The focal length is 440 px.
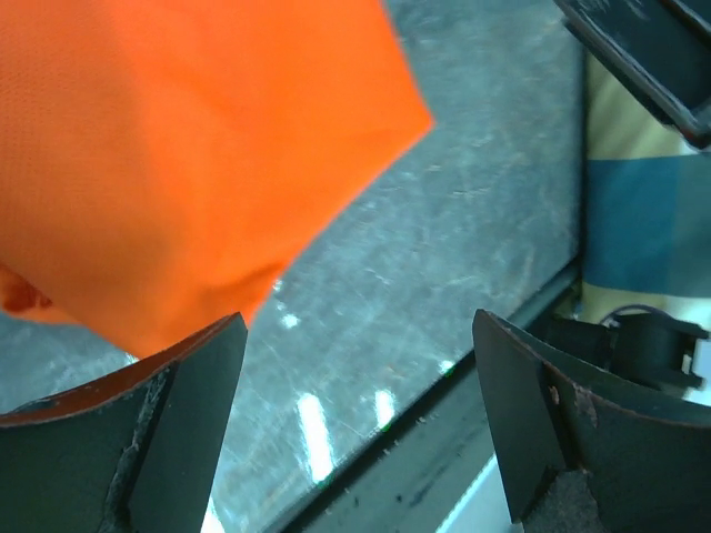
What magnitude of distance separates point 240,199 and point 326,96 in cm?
6.3

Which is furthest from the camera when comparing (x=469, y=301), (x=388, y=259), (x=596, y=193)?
(x=596, y=193)

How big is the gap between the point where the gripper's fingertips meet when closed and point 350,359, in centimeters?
13.0

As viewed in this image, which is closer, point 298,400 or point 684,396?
point 298,400

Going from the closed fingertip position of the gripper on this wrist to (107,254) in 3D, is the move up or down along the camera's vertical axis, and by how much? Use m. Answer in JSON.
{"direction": "up", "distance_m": 0.023}

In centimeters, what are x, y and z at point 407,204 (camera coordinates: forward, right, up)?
(29.9, 3.1, 4.4)

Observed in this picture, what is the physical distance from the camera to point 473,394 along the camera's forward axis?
40.2 cm

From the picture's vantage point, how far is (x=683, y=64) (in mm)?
162

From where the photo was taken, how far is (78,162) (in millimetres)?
131

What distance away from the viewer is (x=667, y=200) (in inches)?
19.62

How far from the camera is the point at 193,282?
165 mm

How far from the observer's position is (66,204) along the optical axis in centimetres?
13.0

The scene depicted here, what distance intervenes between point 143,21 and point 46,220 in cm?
7.0

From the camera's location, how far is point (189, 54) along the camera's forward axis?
15.0 centimetres

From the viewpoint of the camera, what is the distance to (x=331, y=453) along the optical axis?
269mm

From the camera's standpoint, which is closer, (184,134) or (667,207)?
(184,134)

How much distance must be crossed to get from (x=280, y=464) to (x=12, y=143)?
193 mm

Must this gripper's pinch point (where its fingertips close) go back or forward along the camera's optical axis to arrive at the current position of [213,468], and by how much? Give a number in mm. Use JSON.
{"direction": "back", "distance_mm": 30}

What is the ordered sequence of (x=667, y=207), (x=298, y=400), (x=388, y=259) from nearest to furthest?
(x=298, y=400) < (x=388, y=259) < (x=667, y=207)

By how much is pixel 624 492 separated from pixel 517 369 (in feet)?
0.14

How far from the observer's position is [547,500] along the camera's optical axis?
0.09m

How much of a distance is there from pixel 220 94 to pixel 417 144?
0.551ft

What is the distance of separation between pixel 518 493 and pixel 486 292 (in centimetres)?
30.7

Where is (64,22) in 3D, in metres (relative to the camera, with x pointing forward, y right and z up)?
(0.125, -0.086, 0.071)

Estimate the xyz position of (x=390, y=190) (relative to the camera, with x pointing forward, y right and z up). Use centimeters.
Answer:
(28.4, 1.9, 5.1)

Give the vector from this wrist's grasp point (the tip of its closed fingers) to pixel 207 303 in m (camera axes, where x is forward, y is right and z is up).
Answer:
(0.023, -0.060, 0.005)

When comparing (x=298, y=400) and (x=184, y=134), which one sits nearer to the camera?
(x=184, y=134)
